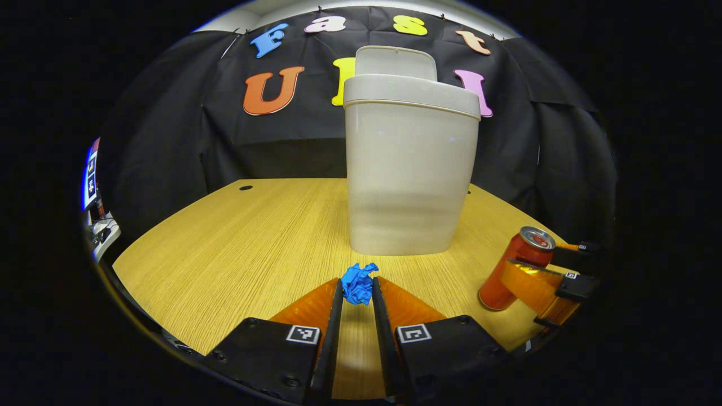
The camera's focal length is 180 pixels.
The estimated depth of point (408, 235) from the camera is 25.0 centimeters.
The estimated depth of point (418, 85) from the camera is 15.3 centimeters.
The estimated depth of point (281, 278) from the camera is 21.0 centimeters.
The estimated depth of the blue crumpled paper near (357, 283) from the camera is 13.3 centimeters.
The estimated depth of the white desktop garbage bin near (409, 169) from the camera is 20.6 centimeters.
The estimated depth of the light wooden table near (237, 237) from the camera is 28.4 centimeters.
